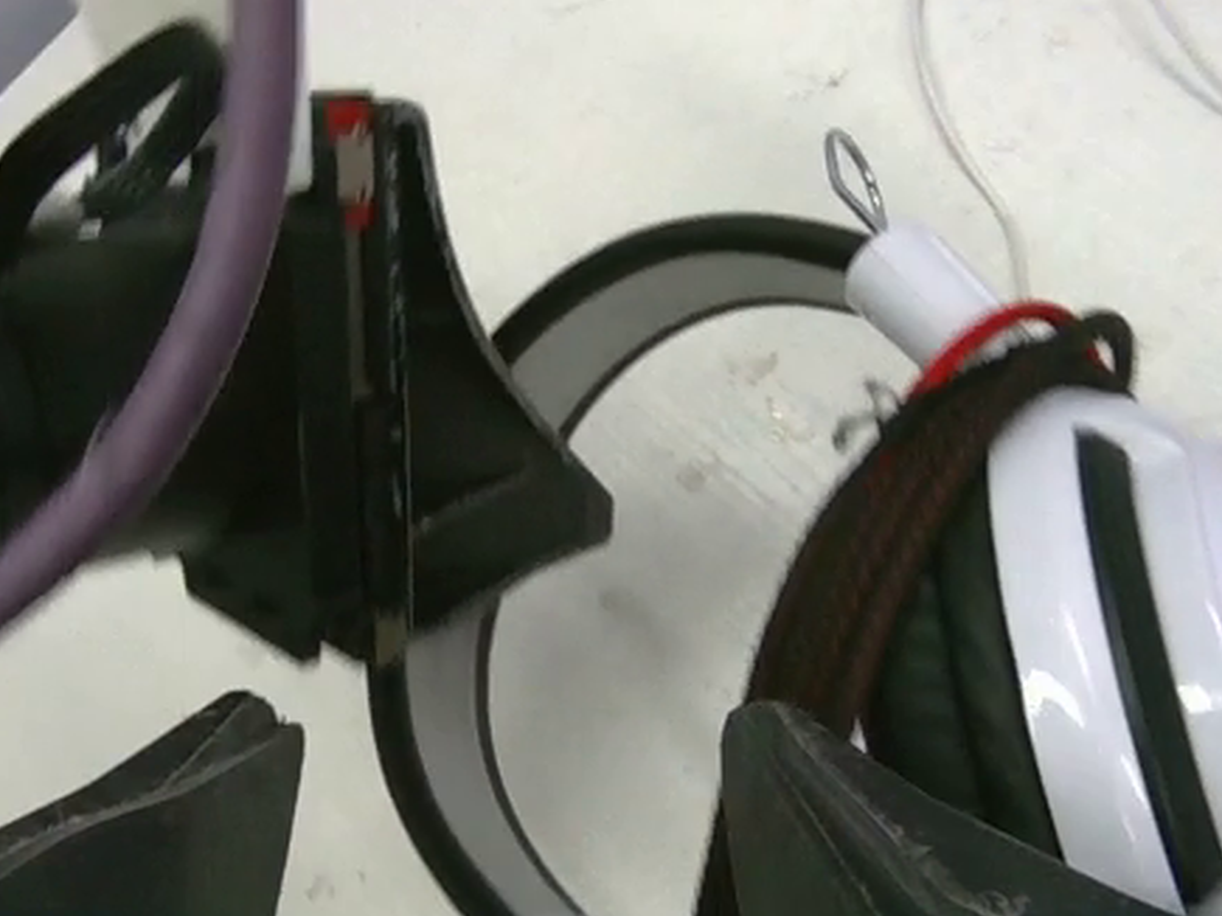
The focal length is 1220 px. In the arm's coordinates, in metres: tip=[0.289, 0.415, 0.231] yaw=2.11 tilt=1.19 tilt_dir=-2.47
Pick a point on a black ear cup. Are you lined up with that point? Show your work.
Black ear cup: at (945, 715)
Going straight down, the gripper lands at: (756, 846)
Offset right in the picture ≈ 0.052 m
Offset up in the picture ≈ 0.003 m
Picture right, in the arm's axes = (cos(yaw), sin(yaw)) = (cos(2.11), sin(2.11)) = (-0.513, 0.858)
Picture up, in the arm's axes = (-sin(yaw), cos(yaw)) = (-0.858, -0.513)
Move = offset right · picture right + offset up · picture up = 0.052 · (-0.513, 0.858) + 0.003 · (-0.858, -0.513) = (-0.029, 0.043) m
Target = tip + move = (0.289, 0.415) + (-0.029, 0.043) = (0.260, 0.458) m
Distance to move = √((-0.029)² + 0.043²) = 0.052 m
Lined up (within 0.02 m)? 0.052 ≥ 0.02, so no
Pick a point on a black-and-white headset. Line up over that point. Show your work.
Black-and-white headset: at (1111, 712)
Going straight down, the gripper lands at: (756, 846)
Offset right in the picture ≈ 0.071 m
Offset up in the picture ≈ 0.000 m
Picture right, in the arm's axes = (cos(yaw), sin(yaw)) = (cos(2.11), sin(2.11)) = (-0.513, 0.858)
Picture up, in the arm's axes = (-sin(yaw), cos(yaw)) = (-0.858, -0.513)
Move = offset right · picture right + offset up · picture up = 0.071 · (-0.513, 0.858) + 0.000 · (-0.858, -0.513) = (-0.036, 0.061) m
Target = tip + move = (0.289, 0.415) + (-0.036, 0.061) = (0.253, 0.476) m
Distance to move = √((-0.036)² + 0.061²) = 0.071 m
Lined up to begin with (within 0.02 m)? 0.071 ≥ 0.02, so no
